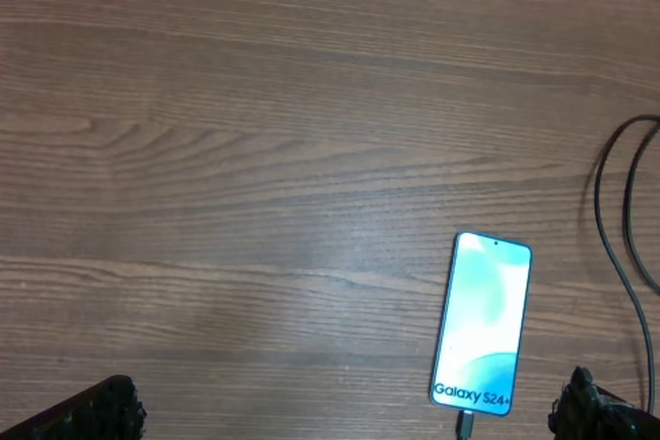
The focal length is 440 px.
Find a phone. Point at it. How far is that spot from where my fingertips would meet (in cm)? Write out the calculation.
Where the fingertips would meet: pixel (351, 402), depth ≈ 9.5 cm
Phone: pixel (481, 324), depth ≈ 40.1 cm
Ahead = object depth − fingertip depth = 40.1 − 9.5 = 30.6 cm
Right of the fingertips ≈ 11.4 cm
Down from the fingertips ≈ 3.8 cm
Straight-line distance = √(ahead² + right² + down²) = √(30.6² + 11.4² + 3.8²) = 32.9 cm
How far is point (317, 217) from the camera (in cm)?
40.0
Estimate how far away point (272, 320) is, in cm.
38.2
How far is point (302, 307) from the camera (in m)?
0.39
